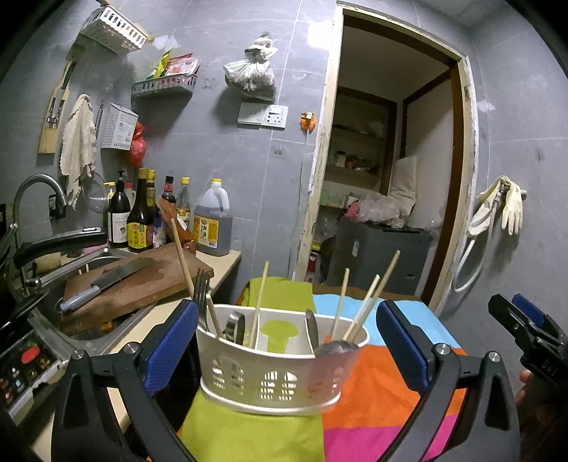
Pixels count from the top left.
depth from camera for the spot at (269,141)

It's 0.709 m away.

Give an estimate of the distance between the spot at (269,141) and the spot at (360,117).

About 1.640 m apart.

Which is the far one, the spot at (332,148) or the spot at (224,342)?

Farther: the spot at (332,148)

farther from camera: the spot at (288,332) or the spot at (153,239)?

The farther one is the spot at (153,239).

Say the depth of the spot at (360,117).

I'd estimate 1.840 m.

So how far away from us is the spot at (335,167) in this picture?

It's about 1.987 m away.

Can you measure the spot at (335,167) to the spot at (224,342)?

Somewhere around 2.045 m.

